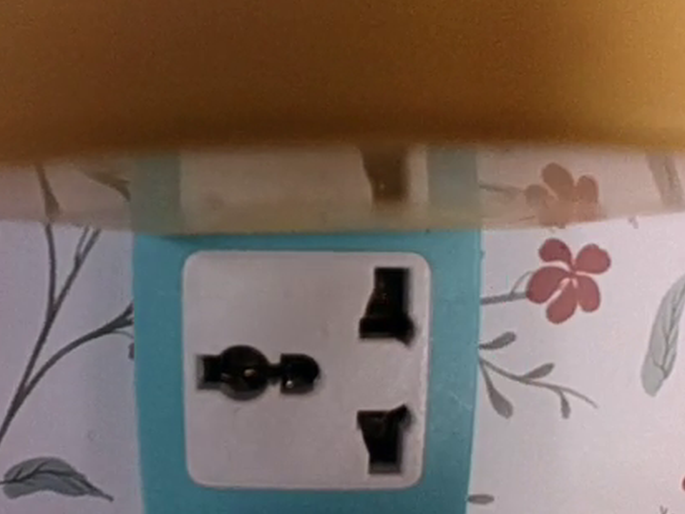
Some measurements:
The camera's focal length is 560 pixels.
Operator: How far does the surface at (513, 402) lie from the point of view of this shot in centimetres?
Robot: 10.8 cm
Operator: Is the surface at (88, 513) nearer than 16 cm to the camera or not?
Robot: Yes
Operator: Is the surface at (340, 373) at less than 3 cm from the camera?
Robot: No
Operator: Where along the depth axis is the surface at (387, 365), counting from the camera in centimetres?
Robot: 7.1 cm
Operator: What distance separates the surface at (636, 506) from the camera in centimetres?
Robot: 11.0 cm
